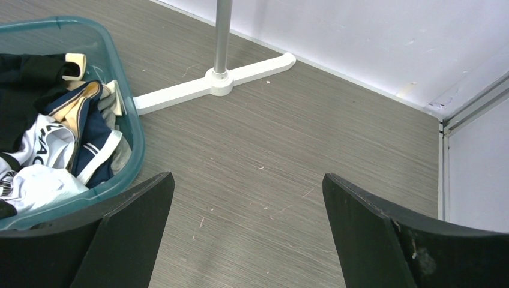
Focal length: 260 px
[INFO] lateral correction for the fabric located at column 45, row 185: left
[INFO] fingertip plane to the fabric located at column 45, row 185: 0.088 m
